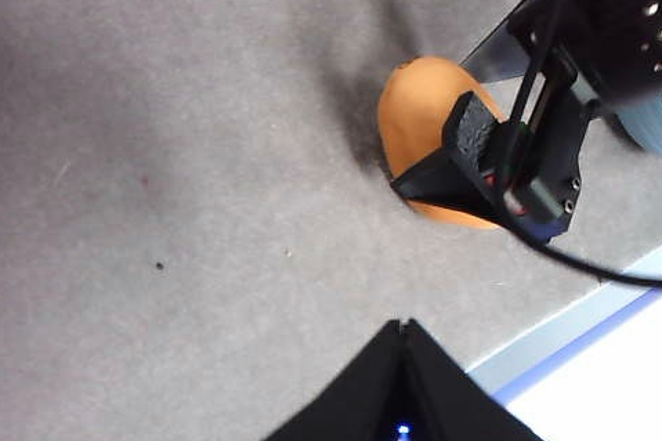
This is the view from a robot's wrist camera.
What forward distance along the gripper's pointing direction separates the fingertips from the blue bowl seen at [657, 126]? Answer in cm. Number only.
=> 28.5
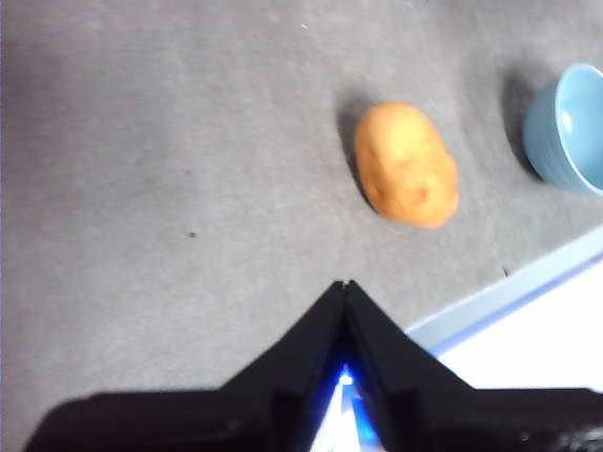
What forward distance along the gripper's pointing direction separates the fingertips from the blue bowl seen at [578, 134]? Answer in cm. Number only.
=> 37.7
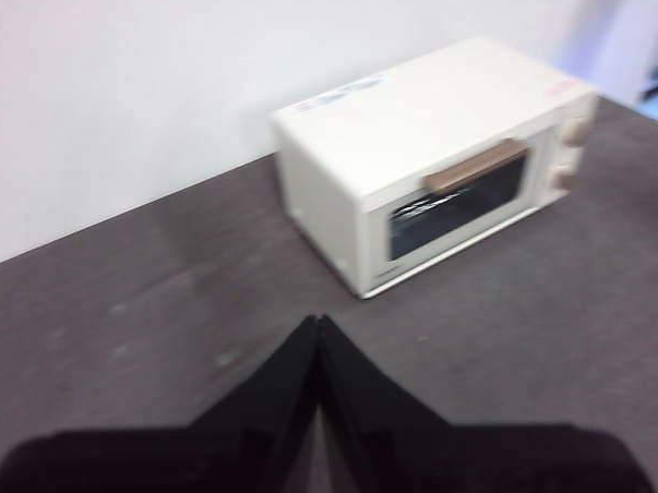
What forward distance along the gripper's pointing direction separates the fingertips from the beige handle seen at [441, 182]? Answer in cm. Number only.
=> 40.9
